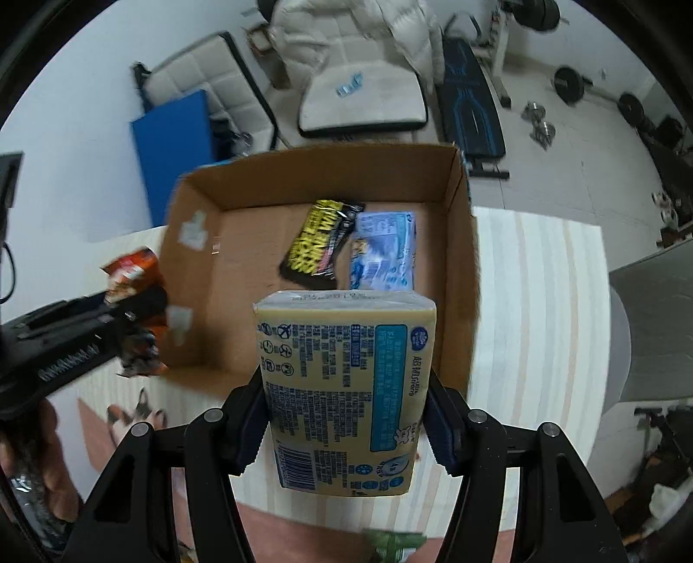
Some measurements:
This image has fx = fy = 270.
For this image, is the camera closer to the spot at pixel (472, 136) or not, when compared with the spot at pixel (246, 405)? no
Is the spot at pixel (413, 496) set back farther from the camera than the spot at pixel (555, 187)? no
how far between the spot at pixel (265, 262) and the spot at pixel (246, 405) Just about 27.4 centimetres.
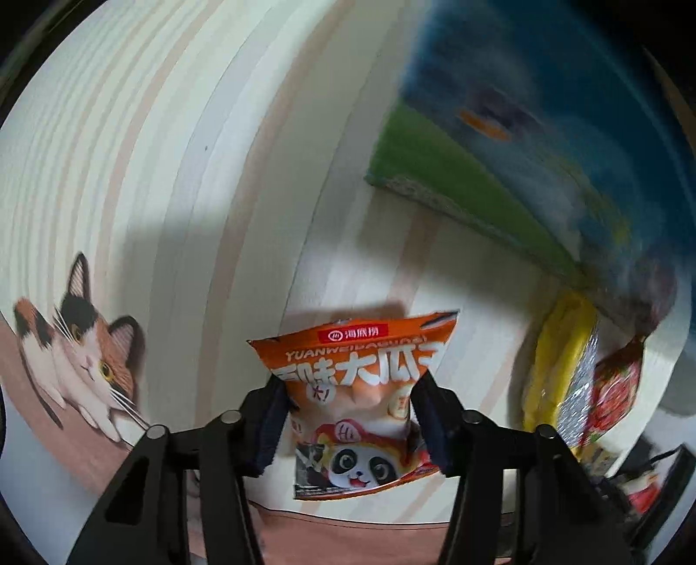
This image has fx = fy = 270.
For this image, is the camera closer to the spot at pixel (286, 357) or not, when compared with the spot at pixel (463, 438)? no
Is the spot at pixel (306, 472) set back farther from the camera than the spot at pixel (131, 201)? no
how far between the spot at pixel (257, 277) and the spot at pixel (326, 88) Just about 11.8 centimetres.
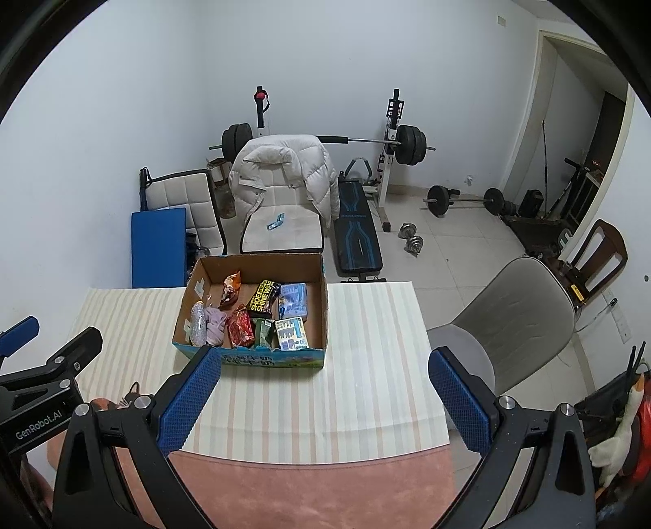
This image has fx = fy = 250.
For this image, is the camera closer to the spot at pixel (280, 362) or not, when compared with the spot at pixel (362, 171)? yes
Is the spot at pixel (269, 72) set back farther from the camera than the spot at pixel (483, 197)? no
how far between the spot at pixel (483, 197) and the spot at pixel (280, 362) Just about 275.3 centimetres.
